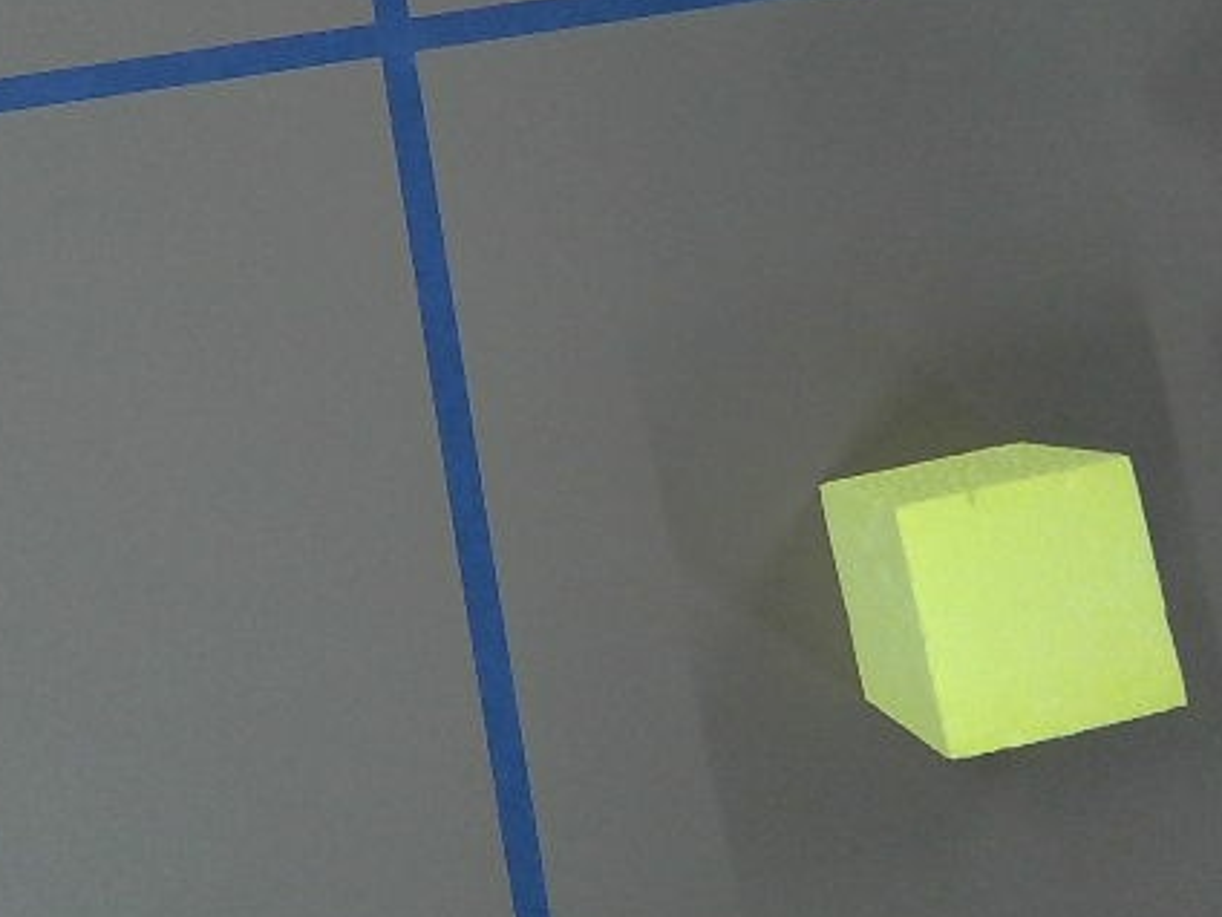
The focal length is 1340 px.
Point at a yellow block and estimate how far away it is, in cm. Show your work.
Position in the image: (1010, 595)
Opposite edges: (849, 630), (1153, 563)
Size in the image = sqrt((1153 - 849)^2 + (630 - 563)^2) = 311 px
True size ≈ 8.1 cm
Distance from the camera = focal length * true size / size in the image = 1340 * 8.1 / 311 = 34.9 cm
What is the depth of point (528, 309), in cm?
39.1
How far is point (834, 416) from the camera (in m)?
0.390
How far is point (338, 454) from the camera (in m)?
0.387
